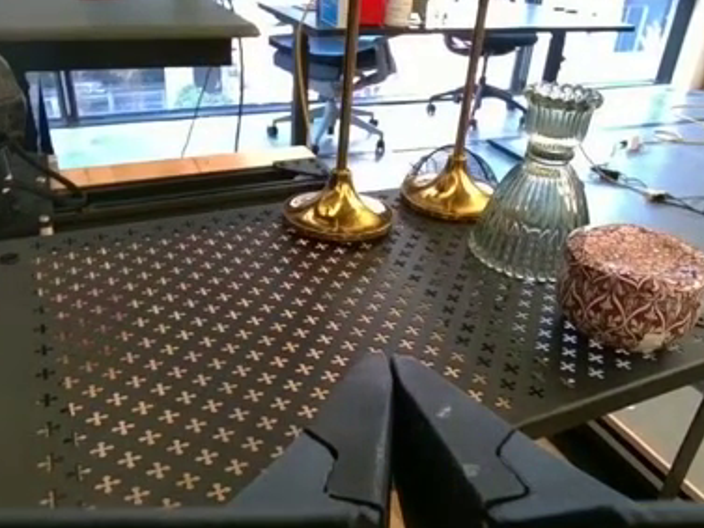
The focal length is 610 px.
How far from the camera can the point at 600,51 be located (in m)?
4.815

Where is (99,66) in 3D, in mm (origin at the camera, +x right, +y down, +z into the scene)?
(-375, -294, 889)

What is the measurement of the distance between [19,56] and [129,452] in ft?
2.677

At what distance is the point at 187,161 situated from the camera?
81.4 cm

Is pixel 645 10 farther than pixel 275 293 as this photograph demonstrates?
Yes

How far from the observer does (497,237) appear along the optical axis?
0.328 meters

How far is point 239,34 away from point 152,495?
87.7 centimetres

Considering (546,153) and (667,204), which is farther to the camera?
(667,204)

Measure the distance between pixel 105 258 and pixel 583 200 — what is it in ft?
0.828

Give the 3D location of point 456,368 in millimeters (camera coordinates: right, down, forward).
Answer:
(43, 44, 252)

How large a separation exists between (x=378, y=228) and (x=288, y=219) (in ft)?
0.175

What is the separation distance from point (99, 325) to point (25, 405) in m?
0.054

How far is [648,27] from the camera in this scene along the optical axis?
4809 mm

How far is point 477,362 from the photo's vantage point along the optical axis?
0.843 feet

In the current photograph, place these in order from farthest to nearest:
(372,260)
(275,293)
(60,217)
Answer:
(60,217) → (372,260) → (275,293)

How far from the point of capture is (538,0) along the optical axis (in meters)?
4.046

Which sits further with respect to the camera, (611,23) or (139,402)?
(611,23)

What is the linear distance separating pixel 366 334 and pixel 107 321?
0.116 meters

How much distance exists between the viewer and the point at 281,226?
0.360 m

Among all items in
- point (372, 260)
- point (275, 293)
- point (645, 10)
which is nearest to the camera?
point (275, 293)

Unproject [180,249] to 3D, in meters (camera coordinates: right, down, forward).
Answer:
(-0.094, -0.008, 0.328)

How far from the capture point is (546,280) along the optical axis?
318mm

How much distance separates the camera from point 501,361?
0.257m
